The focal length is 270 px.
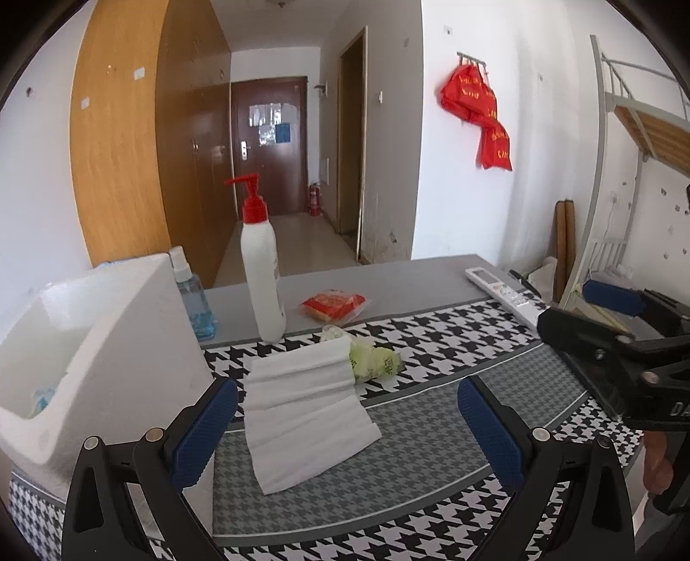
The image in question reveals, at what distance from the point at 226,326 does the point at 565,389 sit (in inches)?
18.44

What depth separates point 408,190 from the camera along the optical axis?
51.54 inches

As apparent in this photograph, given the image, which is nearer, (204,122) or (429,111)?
(429,111)

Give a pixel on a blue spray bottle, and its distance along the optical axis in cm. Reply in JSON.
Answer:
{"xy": [192, 298], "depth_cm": 29.5}

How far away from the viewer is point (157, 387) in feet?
0.417

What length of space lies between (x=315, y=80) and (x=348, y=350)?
3.870m

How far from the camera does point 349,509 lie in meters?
0.160

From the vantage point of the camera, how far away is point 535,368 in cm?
27.4

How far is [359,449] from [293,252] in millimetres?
2395

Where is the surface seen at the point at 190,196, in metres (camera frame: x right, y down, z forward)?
(-1.025, -0.684, 1.430)

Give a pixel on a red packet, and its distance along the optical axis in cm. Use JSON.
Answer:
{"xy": [332, 304], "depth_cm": 35.7}

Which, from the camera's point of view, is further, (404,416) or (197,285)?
(197,285)

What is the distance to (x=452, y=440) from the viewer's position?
0.209m

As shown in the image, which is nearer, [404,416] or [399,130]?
[404,416]

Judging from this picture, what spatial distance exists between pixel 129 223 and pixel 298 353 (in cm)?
134.6

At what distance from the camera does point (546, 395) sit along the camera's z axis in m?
0.236

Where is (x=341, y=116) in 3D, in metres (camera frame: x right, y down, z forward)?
(-0.051, -1.800, 2.151)

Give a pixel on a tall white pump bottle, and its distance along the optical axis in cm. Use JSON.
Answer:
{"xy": [261, 268], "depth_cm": 27.2}

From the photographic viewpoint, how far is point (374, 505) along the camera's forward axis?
6.37 inches

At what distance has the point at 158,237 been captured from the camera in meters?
1.072

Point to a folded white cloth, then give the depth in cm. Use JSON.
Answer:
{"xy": [302, 414], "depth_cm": 23.5}

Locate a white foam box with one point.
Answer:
(86, 345)
